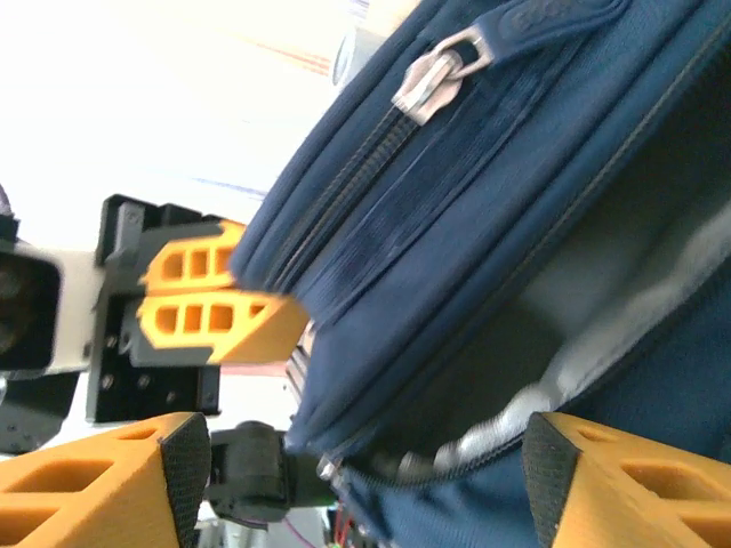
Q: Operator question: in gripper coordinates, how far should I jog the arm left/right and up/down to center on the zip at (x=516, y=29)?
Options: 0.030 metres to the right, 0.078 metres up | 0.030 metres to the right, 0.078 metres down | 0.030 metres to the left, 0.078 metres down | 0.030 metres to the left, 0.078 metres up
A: 0.030 metres to the right, 0.078 metres up
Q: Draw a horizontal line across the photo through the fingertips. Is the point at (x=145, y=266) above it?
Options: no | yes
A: yes
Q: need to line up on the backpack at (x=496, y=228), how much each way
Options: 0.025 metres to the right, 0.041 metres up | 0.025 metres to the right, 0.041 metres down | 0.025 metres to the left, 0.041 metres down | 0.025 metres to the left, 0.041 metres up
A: 0.025 metres to the right, 0.041 metres up
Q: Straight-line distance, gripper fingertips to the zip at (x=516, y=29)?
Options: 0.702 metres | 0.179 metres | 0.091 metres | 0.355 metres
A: 0.091 metres
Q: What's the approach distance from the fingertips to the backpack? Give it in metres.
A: 0.018 metres
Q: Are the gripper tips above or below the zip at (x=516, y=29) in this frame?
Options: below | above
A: below
